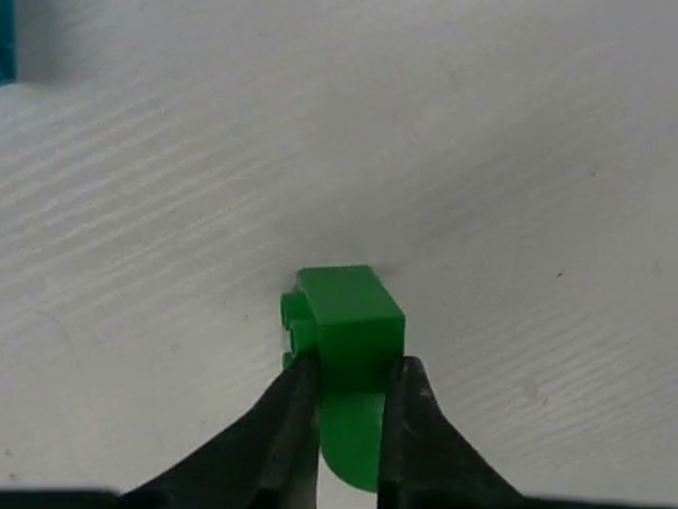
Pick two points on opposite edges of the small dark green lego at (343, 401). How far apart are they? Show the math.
Actual span ≈ 5.0 cm
Edges: (343, 267), (343, 480)
Span in the image = 480 − 267 = 213 px
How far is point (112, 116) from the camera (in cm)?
14.7
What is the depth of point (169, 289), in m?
0.165
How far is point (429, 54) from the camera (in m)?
0.152
